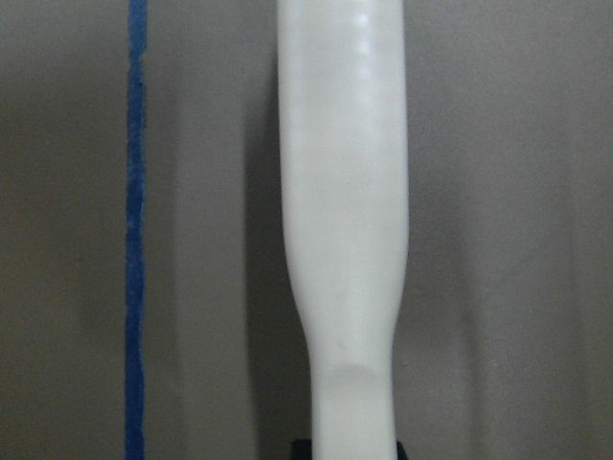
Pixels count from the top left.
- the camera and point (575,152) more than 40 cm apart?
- No.
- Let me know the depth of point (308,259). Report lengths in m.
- Roughly 0.128 m.
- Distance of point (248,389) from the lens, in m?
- Roughly 0.217 m.
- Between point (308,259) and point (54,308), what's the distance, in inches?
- Roughly 6.3 in.
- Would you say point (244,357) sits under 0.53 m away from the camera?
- Yes.
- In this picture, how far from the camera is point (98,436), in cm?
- Roughly 21.8 cm.
